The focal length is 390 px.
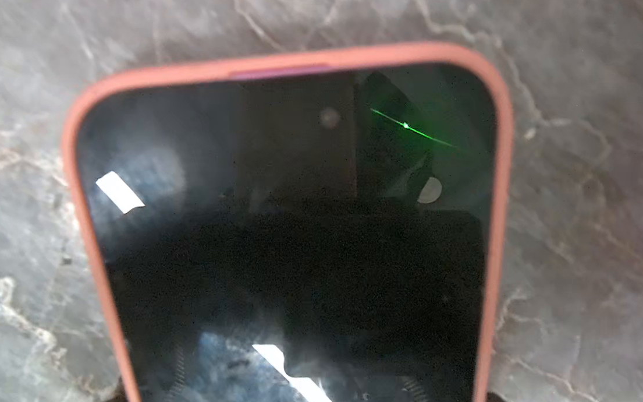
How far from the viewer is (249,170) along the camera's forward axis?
0.222 feet

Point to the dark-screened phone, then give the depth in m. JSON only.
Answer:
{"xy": [287, 263], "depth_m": 0.074}

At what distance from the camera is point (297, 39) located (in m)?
0.069

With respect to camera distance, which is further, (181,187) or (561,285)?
(561,285)

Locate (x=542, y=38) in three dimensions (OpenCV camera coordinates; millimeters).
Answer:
(40, -28, 73)

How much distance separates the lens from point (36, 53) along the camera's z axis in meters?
0.067

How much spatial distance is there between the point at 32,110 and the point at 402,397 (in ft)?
0.296

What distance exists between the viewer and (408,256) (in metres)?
0.075

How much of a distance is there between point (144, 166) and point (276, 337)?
0.130 ft

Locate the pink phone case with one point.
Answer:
(166,72)

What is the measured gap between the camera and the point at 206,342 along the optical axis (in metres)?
0.078

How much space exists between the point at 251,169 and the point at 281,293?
2.4 cm

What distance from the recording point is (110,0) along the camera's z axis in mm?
65

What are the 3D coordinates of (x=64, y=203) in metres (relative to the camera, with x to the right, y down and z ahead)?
(-0.052, 0.000, 0.076)

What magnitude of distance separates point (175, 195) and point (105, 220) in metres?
0.014

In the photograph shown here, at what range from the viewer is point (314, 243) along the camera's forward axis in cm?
7.3

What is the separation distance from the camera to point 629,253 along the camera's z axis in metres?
0.090
